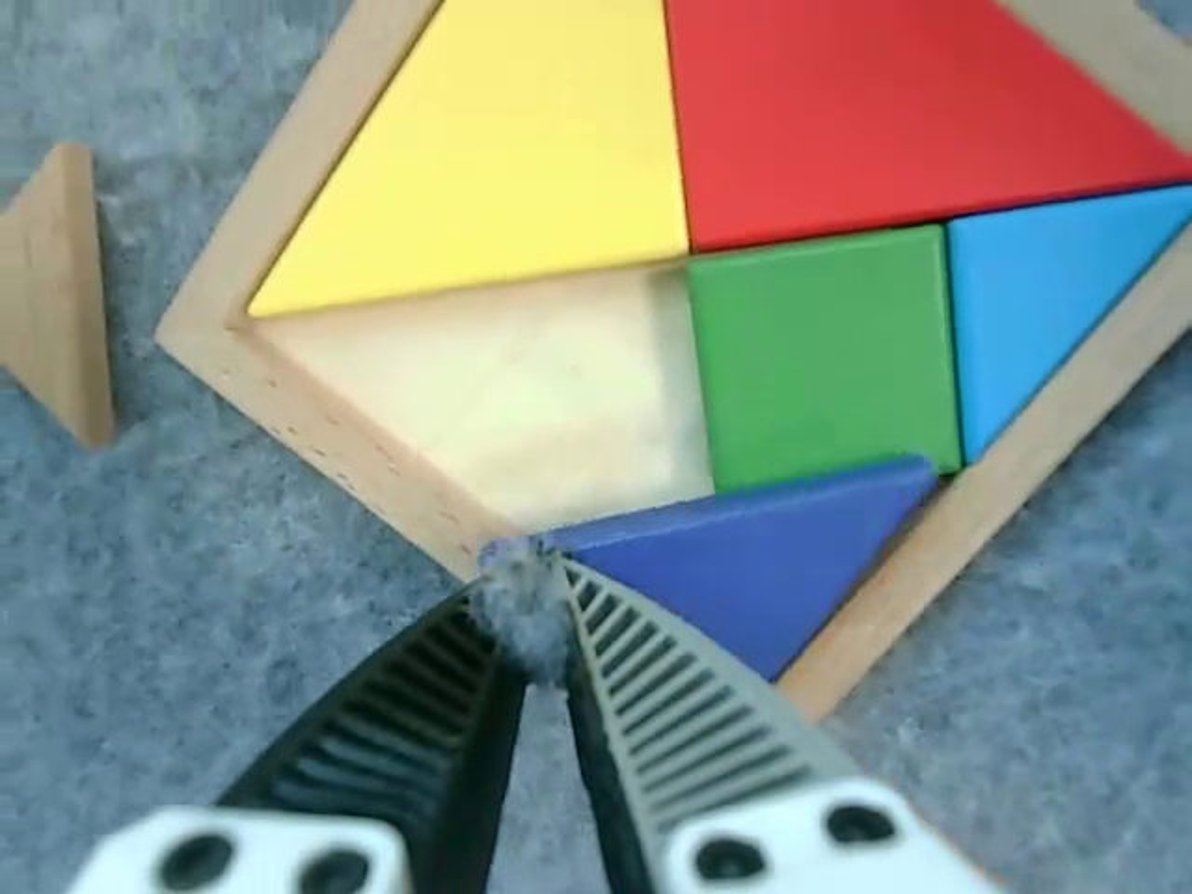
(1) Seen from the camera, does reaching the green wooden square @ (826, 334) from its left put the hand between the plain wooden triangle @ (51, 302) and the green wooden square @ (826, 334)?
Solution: Yes.
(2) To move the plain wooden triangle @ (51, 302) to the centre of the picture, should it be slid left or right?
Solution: Right.
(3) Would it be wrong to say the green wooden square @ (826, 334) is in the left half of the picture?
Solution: Yes.
